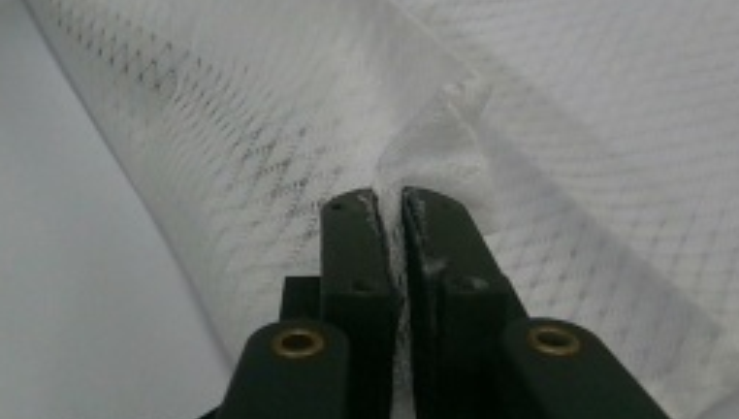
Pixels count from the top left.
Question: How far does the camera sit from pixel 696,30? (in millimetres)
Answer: Approximately 199 mm.

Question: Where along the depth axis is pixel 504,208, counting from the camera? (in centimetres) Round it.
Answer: That's 18 cm.

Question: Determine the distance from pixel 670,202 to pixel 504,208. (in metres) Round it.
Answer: About 0.04 m apart.

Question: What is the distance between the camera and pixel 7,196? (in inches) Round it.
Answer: It's 9 in away.

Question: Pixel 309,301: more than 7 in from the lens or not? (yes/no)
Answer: no

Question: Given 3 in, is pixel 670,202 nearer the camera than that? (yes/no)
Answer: no

